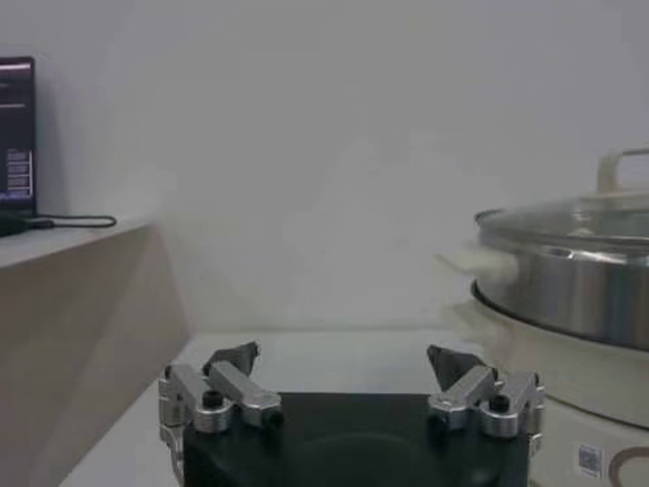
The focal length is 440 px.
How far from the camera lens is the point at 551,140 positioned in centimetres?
66.7

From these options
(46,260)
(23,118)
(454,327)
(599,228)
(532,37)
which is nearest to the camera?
(599,228)

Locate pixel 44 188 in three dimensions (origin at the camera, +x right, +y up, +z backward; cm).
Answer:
(-49.5, 9.7, -76.4)

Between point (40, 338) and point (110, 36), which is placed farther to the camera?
point (40, 338)

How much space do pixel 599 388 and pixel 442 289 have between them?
414mm

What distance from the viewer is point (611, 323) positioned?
0.29 meters

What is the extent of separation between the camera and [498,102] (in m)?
0.67

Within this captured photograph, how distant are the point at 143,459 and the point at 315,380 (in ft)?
0.72

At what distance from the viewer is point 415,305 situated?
2.395 ft

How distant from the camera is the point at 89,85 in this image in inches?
28.74

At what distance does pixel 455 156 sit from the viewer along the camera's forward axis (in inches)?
27.12

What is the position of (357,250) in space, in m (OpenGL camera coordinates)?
(0.055, -0.012, -0.728)

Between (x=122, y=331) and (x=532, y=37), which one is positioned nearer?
(x=532, y=37)

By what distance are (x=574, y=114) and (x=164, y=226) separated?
0.69 m

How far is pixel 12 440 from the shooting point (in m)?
0.84

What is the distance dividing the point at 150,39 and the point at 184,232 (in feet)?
1.05

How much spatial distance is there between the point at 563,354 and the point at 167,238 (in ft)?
2.08

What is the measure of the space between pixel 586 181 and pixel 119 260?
2.583ft

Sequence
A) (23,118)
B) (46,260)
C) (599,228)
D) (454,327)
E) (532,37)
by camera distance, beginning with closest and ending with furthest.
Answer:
1. (599,228)
2. (454,327)
3. (532,37)
4. (23,118)
5. (46,260)

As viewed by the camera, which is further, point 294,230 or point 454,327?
point 294,230

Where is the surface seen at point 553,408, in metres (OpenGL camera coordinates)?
(0.181, -0.130, -0.340)

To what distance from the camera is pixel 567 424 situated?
0.33 m

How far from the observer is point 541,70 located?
0.65m
